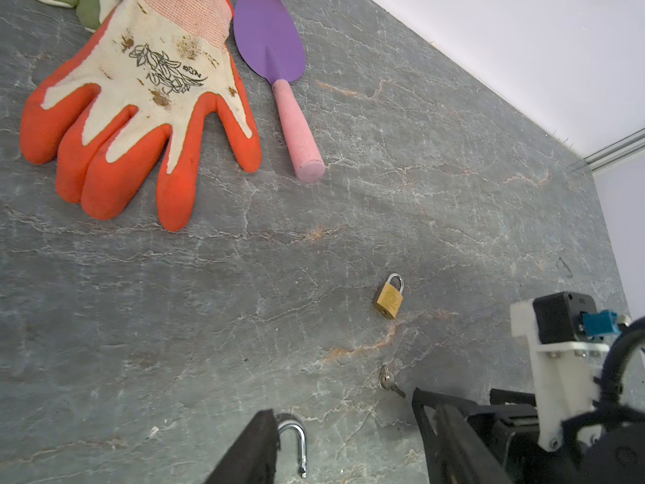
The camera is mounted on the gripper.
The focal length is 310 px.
Looking from the gripper camera, is the brass padlock or the orange glove the one farther from the fingertips?
=> The orange glove.
Name the horizontal side of the small silver key, as seen in the picture, where the gripper is.
=> Left.
Taking the purple trowel as the fixed target, in which direction, right or left, must the orange glove travel within the frame?
=> Right.
Which way does the small silver key have to go in the picture to reach the orange glove? Up or down?
=> Up.
